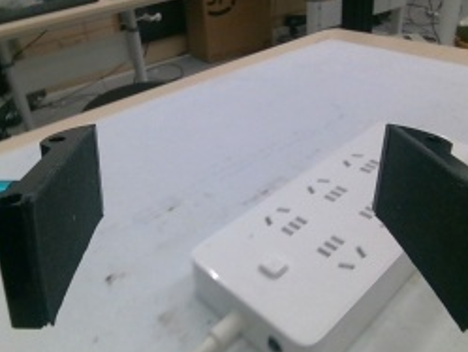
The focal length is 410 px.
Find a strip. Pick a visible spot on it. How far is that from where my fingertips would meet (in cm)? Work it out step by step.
Where the fingertips would meet: pixel (239, 154), depth ≈ 11.2 cm
Strip: pixel (316, 240), depth ≈ 23.0 cm
Forward = object depth − fingertip depth = 23.0 − 11.2 = 11.8 cm
Right of the fingertips ≈ 5.4 cm
Down from the fingertips ≈ 5.1 cm
Distance = √(forward² + right² + down²) = √(11.8² + 5.4² + 5.1²) = 13.9 cm
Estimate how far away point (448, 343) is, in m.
0.20
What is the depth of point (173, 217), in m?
0.31
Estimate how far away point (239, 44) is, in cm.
274.0
